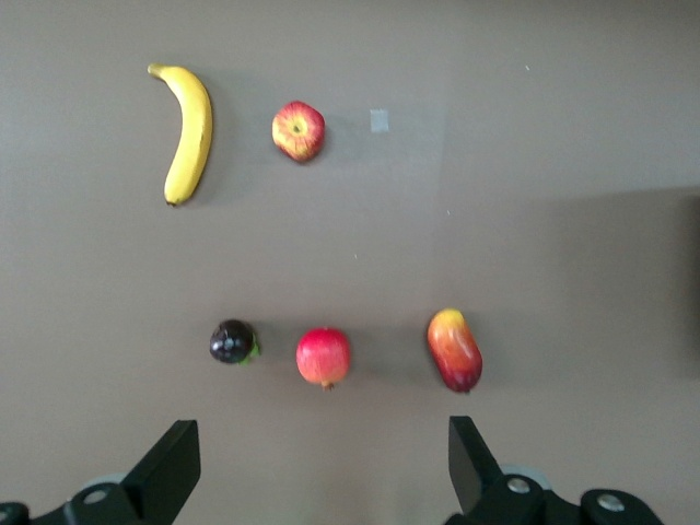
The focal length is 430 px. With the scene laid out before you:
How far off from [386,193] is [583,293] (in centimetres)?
32.4

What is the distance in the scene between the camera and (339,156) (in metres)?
0.594

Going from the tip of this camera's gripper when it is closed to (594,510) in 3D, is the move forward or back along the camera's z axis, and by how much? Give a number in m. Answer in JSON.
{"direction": "back", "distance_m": 0.070}

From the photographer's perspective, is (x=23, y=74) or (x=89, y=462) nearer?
(x=23, y=74)

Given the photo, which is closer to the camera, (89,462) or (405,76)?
(405,76)

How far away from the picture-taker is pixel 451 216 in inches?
23.76

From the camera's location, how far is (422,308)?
2.039ft

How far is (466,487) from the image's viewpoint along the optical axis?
5.28 inches

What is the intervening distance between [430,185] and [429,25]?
213 millimetres

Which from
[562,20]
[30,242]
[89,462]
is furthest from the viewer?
[89,462]

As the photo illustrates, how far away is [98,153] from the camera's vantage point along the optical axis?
1.954 ft

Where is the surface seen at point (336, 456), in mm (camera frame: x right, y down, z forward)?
(-26, 293, 654)

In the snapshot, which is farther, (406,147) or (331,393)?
(331,393)

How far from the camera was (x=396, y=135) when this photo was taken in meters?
0.589

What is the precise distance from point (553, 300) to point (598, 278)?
0.235 ft

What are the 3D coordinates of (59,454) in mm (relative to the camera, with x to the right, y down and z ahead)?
(-461, 294, 659)

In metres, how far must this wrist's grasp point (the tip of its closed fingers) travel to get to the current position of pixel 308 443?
0.534

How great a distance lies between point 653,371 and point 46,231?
922 mm

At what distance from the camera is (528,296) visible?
2.027 feet

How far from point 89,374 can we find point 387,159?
552 millimetres

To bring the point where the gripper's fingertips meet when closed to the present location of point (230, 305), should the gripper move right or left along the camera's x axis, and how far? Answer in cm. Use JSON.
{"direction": "left", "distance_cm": 17.1}

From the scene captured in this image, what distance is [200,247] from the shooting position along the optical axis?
0.613 meters

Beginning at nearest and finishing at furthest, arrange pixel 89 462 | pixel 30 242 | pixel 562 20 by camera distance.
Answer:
pixel 562 20 < pixel 30 242 < pixel 89 462

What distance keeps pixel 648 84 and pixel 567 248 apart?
24.6 centimetres

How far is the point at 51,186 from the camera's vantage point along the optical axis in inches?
23.71

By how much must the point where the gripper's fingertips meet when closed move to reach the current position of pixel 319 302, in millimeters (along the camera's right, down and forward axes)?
(-39, -11, 457)

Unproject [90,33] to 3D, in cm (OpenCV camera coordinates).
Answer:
(-36.0, -32.0, 57.4)
